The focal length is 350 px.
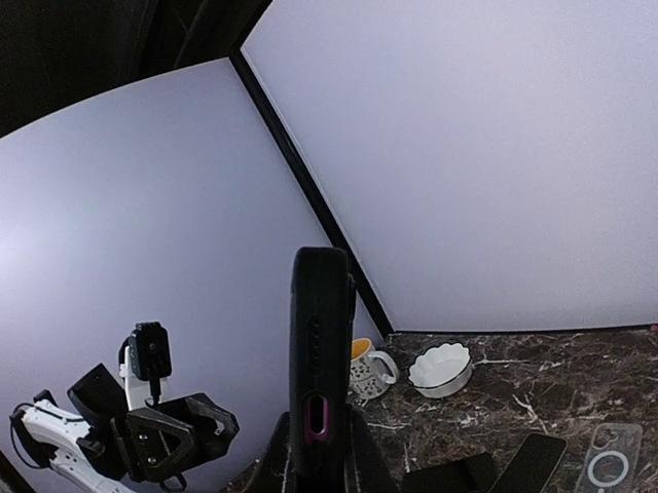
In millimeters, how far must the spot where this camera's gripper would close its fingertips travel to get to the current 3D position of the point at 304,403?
31

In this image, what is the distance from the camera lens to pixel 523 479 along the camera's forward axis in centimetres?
35.2

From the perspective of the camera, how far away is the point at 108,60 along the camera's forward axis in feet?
9.086

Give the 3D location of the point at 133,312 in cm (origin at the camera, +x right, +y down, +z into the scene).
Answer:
(-39.7, 13.9, 67.3)

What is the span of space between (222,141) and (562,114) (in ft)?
2.489

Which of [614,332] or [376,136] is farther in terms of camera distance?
[376,136]

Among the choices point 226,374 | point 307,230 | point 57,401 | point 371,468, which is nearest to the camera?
point 371,468

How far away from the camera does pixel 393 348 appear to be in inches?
35.33

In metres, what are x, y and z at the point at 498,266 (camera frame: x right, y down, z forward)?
(0.373, 0.040, 0.671)

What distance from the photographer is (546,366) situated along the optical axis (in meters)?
0.527

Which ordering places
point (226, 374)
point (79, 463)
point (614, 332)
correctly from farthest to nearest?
point (226, 374), point (614, 332), point (79, 463)

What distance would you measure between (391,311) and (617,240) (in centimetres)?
65.4

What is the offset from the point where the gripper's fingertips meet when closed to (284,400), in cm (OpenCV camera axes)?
(-8.9, 33.4, 73.8)

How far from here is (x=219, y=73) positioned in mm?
871

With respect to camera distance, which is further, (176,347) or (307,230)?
(307,230)

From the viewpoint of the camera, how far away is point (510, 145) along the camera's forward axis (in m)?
0.537

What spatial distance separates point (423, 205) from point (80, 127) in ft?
2.626

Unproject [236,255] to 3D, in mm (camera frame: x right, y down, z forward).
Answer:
(-198, 19, 833)

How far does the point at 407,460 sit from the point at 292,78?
88.3 centimetres

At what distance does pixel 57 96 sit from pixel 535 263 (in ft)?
12.640

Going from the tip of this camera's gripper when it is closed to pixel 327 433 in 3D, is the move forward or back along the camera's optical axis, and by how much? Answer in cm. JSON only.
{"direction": "back", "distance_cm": 2.5}

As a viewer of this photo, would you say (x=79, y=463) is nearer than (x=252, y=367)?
Yes

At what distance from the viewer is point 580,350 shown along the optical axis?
1.643ft

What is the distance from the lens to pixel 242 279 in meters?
0.829

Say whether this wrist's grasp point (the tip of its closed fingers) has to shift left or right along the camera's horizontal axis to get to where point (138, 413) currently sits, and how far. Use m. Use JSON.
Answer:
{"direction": "left", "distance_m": 0.152}

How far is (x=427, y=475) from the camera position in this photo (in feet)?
1.506

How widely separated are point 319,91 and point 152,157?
42.5cm
